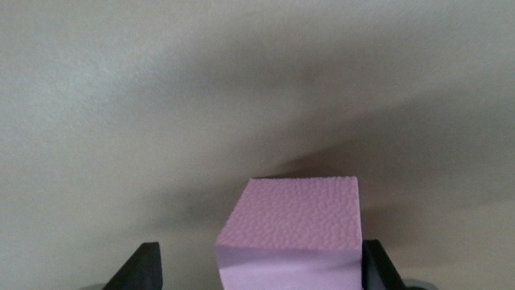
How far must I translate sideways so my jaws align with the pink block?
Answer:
Right by 12 mm.
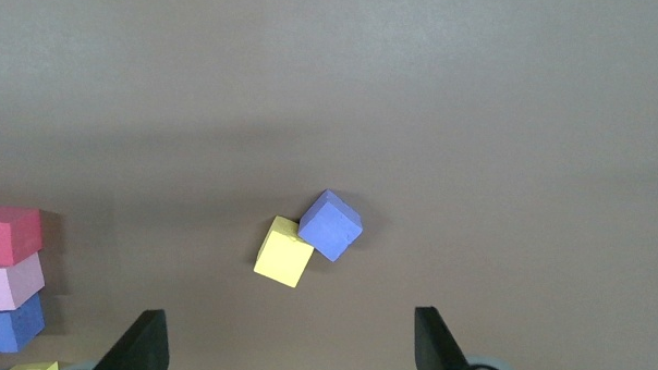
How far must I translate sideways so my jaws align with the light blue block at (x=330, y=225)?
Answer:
Right by 28 mm.
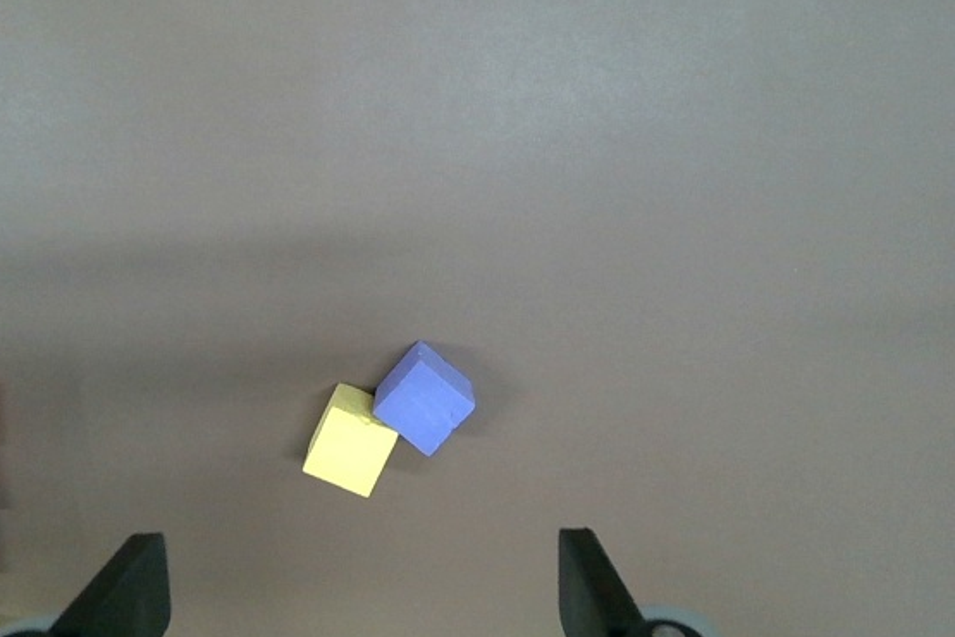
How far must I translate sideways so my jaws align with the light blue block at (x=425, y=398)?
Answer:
Right by 28 mm.
